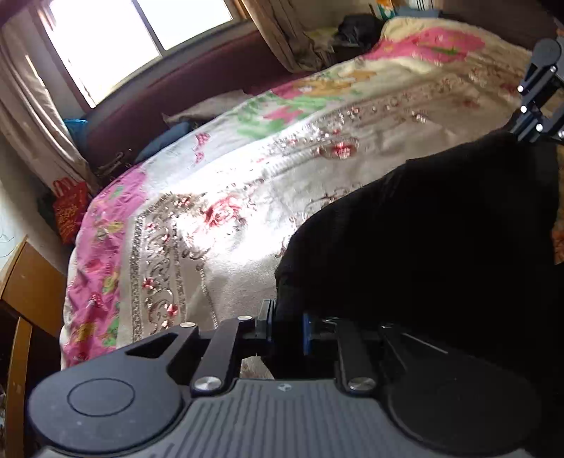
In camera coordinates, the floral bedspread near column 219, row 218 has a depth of 16.6 inches.
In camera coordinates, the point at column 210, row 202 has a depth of 18.6 inches.
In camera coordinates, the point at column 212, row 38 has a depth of 54.5 inches.
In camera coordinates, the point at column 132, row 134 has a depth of 56.5 inches.
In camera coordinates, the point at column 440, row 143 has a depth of 15.1 inches.
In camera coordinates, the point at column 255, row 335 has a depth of 3.9 inches.
